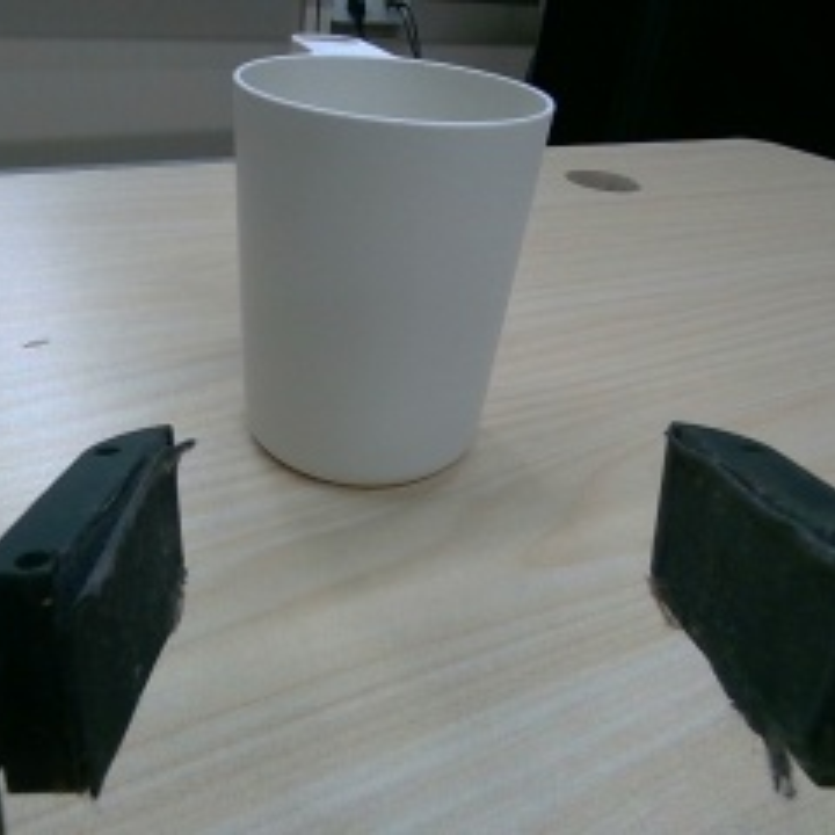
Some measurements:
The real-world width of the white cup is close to 67 millimetres.
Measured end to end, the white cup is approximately 116 millimetres.
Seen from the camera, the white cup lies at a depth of 165 millimetres.
